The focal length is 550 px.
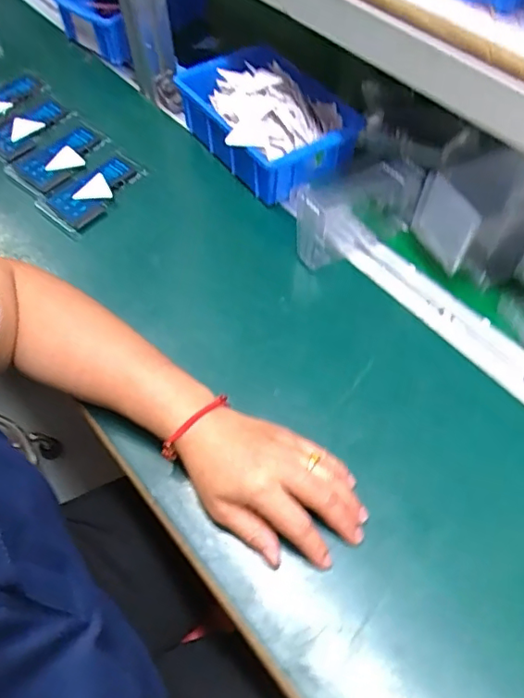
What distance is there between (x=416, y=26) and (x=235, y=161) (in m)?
0.25

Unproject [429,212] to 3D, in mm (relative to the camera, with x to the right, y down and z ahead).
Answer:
(165, -135, 541)

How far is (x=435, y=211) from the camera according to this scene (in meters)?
0.53

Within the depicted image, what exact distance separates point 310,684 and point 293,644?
2.6 cm

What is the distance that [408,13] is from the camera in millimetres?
406

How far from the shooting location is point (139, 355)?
453 mm

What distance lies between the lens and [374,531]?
42.0 centimetres

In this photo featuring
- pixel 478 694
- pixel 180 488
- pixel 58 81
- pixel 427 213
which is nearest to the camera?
pixel 478 694

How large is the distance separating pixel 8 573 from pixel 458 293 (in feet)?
1.50

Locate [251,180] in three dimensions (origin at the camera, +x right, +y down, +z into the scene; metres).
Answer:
(-0.012, -0.187, 0.607)

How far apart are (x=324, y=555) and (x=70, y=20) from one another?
78.7cm

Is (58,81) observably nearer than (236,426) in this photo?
No

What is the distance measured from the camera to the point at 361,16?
0.44 m

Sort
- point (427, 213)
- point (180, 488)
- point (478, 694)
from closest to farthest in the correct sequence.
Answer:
point (478, 694) → point (180, 488) → point (427, 213)

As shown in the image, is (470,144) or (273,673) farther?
(470,144)

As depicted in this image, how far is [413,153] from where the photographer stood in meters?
0.59

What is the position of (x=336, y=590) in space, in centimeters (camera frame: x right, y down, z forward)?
(5.5, 17.8, 40.4)

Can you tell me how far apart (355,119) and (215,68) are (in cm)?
18.3

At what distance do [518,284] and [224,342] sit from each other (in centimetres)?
28.8

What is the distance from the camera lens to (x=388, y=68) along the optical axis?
44.7 cm

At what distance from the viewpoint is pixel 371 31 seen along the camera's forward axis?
0.44 metres

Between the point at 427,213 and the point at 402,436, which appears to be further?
the point at 427,213

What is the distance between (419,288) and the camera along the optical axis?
55.9 centimetres
